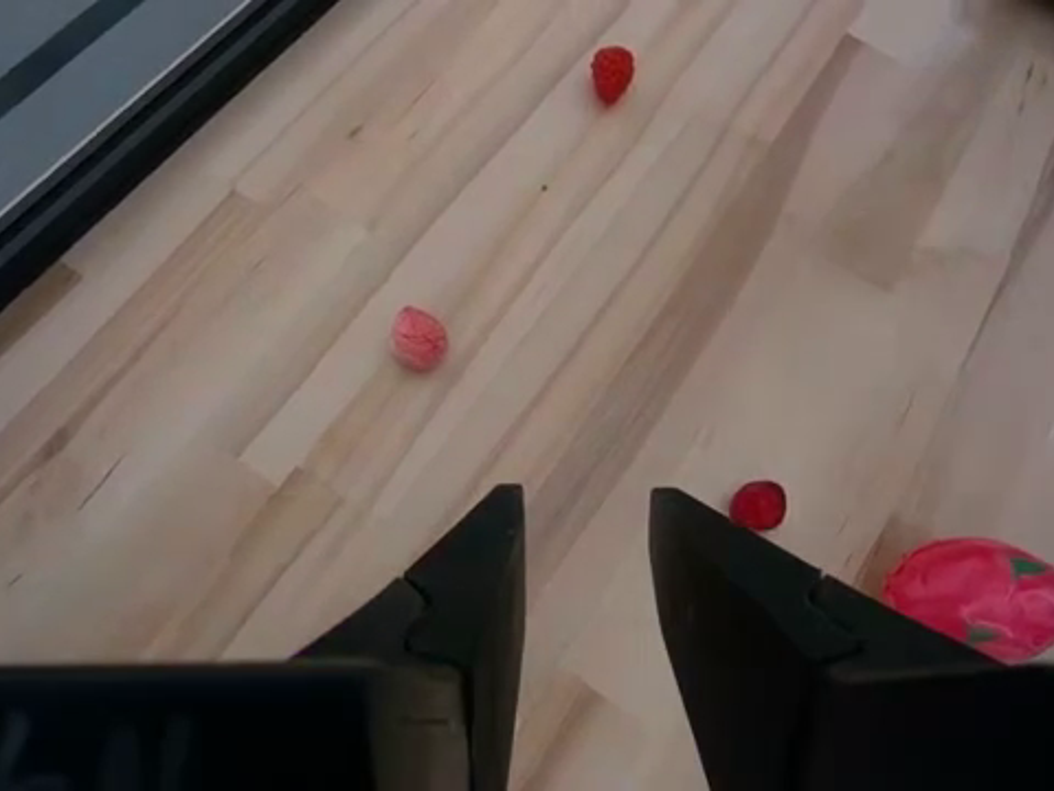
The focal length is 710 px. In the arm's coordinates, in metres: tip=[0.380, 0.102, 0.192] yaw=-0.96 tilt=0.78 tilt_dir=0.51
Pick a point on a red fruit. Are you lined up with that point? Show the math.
Red fruit: at (613, 62)
Where the gripper would land, going straight down: (503, 651)
Error right in the image ≈ 0.055 m
Error up in the image ≈ 0.295 m
Image right, in the arm's axes = (cos(yaw), sin(yaw)) = (cos(-0.96), sin(-0.96)) = (0.574, -0.819)
Image up, in the arm's axes = (-sin(yaw), cos(yaw)) = (0.819, 0.574)
Move = error right × image right + error up × image up = 0.055 × (0.574, -0.819) + 0.295 × (0.819, 0.574) = (0.273, 0.124) m
Target = tip + move = (0.380, 0.102) + (0.273, 0.124) = (0.653, 0.226) m
Length of the move = √(0.273² + 0.124²) = 0.300 m
Lined up (within 0.02 m)? 0.300 ≥ 0.02, so no
